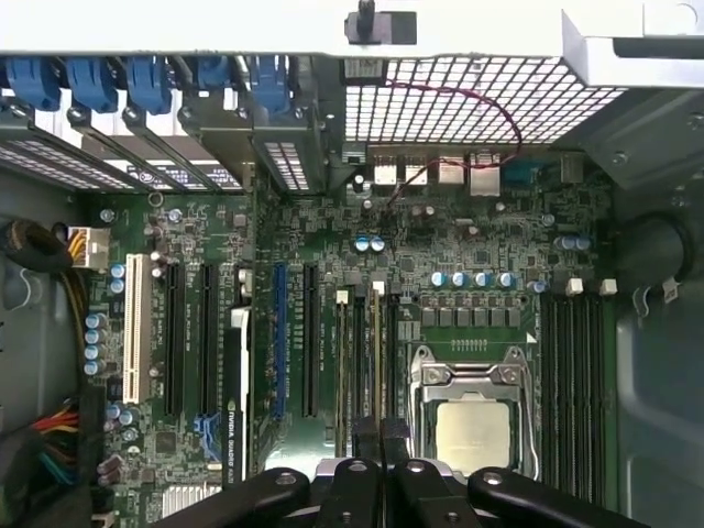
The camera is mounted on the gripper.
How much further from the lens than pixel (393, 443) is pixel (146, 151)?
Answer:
56 mm.
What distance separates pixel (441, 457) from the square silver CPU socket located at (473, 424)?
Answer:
27 mm.
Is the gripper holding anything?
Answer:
No, the gripper doesn't appear to be holding anything.
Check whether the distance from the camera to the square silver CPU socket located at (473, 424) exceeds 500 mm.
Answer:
No.
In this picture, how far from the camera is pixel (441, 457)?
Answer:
254 mm.
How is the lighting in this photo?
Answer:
The scene is well lit overall, with the white case edge at the top looking very bright and the lower left corner darker.
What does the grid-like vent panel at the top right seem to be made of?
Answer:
Metal
